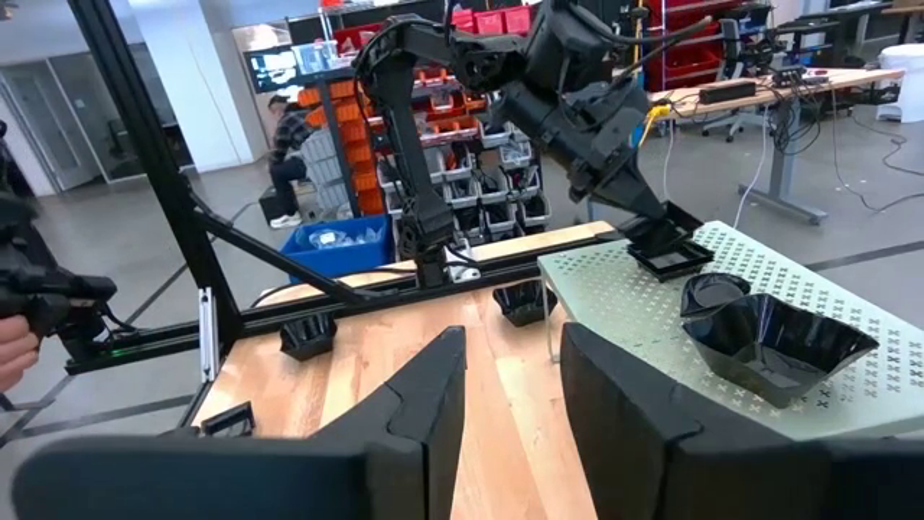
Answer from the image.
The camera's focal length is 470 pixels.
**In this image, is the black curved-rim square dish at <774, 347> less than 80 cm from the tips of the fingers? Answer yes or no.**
yes

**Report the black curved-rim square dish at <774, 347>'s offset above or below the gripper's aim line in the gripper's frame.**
12.9 cm down

